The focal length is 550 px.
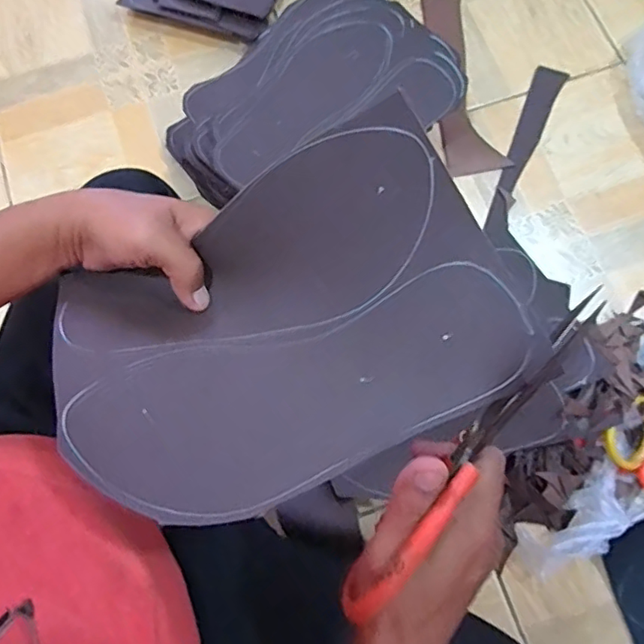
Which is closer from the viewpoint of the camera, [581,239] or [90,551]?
[90,551]

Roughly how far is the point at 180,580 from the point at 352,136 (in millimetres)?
305

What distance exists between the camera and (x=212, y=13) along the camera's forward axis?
69.1 centimetres

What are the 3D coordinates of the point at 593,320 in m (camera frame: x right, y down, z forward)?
(0.298, -0.006, 0.652)

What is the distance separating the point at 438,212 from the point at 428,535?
16.8 cm

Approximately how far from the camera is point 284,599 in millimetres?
450

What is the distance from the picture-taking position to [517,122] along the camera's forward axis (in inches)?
27.79

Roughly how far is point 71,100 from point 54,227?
0.433 m

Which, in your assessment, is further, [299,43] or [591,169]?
[591,169]

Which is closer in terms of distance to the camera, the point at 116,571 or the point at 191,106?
the point at 116,571

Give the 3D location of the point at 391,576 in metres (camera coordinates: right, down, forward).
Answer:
(0.032, 0.122, 0.290)

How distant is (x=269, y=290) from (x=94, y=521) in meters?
0.173

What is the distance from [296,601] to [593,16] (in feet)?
2.573

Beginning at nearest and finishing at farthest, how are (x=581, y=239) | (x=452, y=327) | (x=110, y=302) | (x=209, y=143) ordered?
1. (x=452, y=327)
2. (x=110, y=302)
3. (x=209, y=143)
4. (x=581, y=239)

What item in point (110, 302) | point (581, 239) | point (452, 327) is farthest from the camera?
point (581, 239)

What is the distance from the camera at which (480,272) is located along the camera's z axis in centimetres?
31.0

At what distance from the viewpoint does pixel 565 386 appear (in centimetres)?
61.4

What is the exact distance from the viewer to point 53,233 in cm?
34.3

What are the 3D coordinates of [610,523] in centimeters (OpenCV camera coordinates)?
(27.4, 19.0, 58.8)

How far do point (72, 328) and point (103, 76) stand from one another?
0.503 m

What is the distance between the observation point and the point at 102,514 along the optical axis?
0.344 m

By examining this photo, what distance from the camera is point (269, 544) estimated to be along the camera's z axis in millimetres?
466

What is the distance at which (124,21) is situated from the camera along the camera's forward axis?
27.18 inches
